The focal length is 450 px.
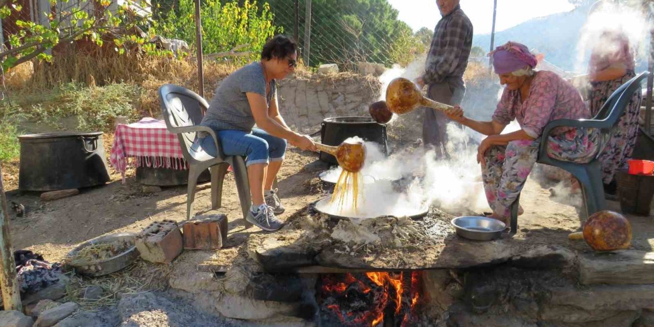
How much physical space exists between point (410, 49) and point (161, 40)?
204 inches

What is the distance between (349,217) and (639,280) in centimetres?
187

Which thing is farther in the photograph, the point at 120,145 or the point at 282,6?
the point at 282,6

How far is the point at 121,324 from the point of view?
257cm

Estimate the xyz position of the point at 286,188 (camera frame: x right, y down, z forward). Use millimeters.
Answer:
(-470, 297, 5238)

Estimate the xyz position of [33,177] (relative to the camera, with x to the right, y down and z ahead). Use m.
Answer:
(-3.40, 0.16, 5.18)

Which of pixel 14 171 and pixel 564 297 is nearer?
pixel 564 297

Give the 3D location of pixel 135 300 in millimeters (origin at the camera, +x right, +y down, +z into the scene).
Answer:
(-1169, 835, 2729)

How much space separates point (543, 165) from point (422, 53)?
4223mm

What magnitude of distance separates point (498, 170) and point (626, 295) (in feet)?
3.89

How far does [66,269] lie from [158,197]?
2.14 meters

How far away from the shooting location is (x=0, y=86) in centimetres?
895

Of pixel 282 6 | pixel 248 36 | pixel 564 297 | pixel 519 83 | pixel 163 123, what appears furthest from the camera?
pixel 282 6

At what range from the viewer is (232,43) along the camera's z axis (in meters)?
12.1

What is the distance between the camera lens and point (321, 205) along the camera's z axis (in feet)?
12.2

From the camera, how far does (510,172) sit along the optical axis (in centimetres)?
327

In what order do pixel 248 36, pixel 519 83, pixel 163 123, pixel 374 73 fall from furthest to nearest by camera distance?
pixel 248 36 → pixel 374 73 → pixel 163 123 → pixel 519 83

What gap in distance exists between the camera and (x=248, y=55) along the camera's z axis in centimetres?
1068

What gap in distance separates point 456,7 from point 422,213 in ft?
8.43

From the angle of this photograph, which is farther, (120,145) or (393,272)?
(120,145)

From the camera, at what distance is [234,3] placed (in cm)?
1170

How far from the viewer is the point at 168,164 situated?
525cm

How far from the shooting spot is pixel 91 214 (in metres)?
4.60
